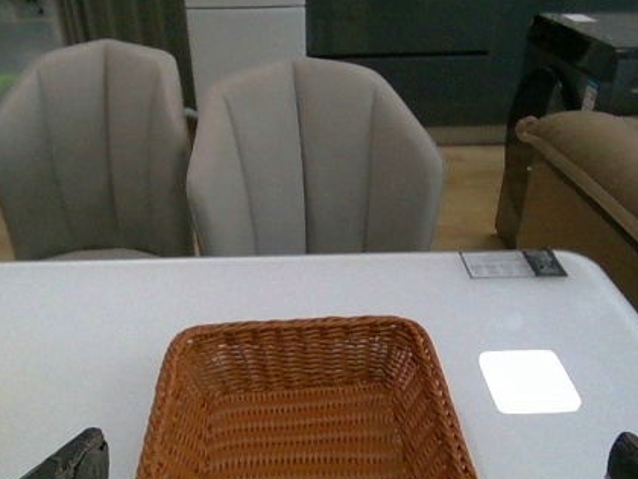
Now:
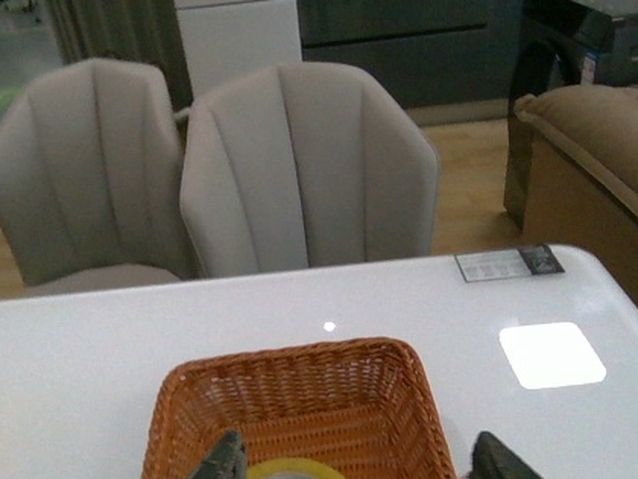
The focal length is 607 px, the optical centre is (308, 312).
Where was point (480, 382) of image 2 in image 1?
[484, 371]
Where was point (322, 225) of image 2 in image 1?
[324, 222]
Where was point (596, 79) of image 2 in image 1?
[596, 107]
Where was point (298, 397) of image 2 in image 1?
[304, 370]
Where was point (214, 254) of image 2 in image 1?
[215, 238]
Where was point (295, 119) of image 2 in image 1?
[306, 113]
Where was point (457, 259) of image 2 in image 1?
[463, 256]
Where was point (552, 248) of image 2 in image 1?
[555, 253]
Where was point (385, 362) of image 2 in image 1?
[393, 341]
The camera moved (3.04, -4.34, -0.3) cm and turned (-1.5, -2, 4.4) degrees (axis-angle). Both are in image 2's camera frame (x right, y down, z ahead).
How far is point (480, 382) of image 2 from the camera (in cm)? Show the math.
Same point in image 1: (484, 371)
Lens distortion: small
Corrected for the turn = (484, 371) rotated by (1.5, 2, -4.4) degrees = (510, 341)
Parallax in y = 341 - 382 = -41 px
Pixels from centre = 341 - 312 = 29 px
Depth = (focal length · move down - pixels from centre · move ahead) / parallax = (607 · (-4.34) - 29 · (-0.3)) / (-41) = (-2634.38 - (-8.7)) / (-41) = -2625.68 / (-41) = 64.0 cm
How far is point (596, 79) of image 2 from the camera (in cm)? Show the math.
Same point in image 1: (596, 107)
Lens distortion: small
Corrected for the turn = (596, 107) rotated by (1.5, 2, -4.4) degrees = (608, 62)
Parallax in y = 62 - 79 = -17 px
Pixels from centre = 62 - 312 = -250 px
Depth = (focal length · move down - pixels from centre · move ahead) / parallax = (607 · (-4.34) - (-250) · (-0.3)) / (-17) = (-2634.38 - 75) / (-17) = -2709.38 / (-17) = 159.4 cm
